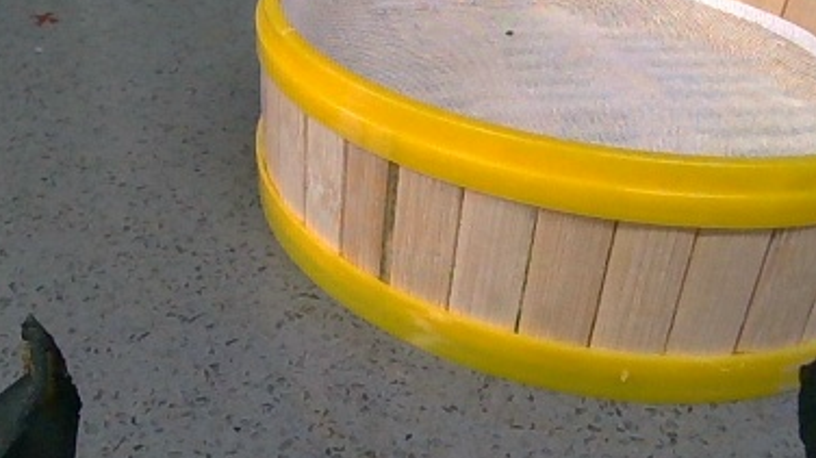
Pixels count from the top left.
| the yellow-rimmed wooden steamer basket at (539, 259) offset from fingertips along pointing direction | 3.4 in |
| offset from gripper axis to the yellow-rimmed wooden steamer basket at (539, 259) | right by 1.3 in, then down by 1.5 in |
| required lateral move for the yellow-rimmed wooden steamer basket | right |
